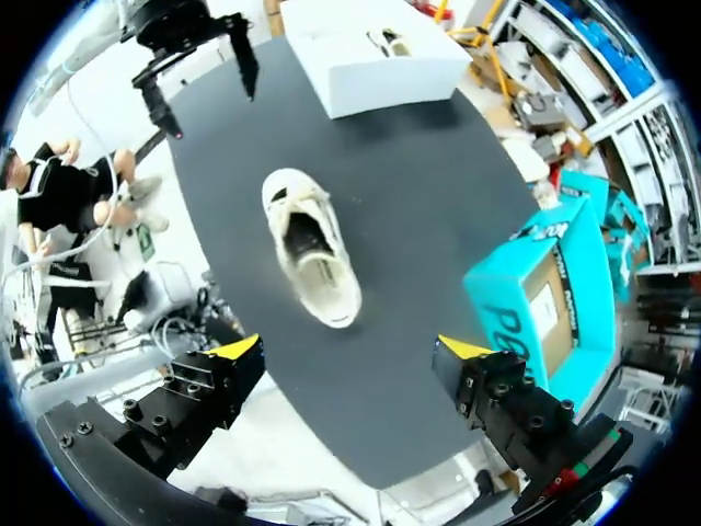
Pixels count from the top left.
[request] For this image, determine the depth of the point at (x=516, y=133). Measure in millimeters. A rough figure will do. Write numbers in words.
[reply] One thousand forty-six millimetres.
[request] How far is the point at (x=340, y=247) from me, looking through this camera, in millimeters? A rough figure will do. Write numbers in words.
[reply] Three hundred fifteen millimetres.
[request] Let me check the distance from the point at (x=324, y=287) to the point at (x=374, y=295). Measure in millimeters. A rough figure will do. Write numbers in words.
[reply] Eighty-five millimetres.
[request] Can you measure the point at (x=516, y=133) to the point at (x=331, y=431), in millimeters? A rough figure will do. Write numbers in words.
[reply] One thousand seven hundred thirty-eight millimetres.
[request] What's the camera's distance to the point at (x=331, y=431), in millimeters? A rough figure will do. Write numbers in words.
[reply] Three hundred fifty-eight millimetres.
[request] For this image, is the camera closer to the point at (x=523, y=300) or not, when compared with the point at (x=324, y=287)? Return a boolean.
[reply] True
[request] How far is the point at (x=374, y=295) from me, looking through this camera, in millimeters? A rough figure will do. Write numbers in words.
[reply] Three hundred seventy-eight millimetres.
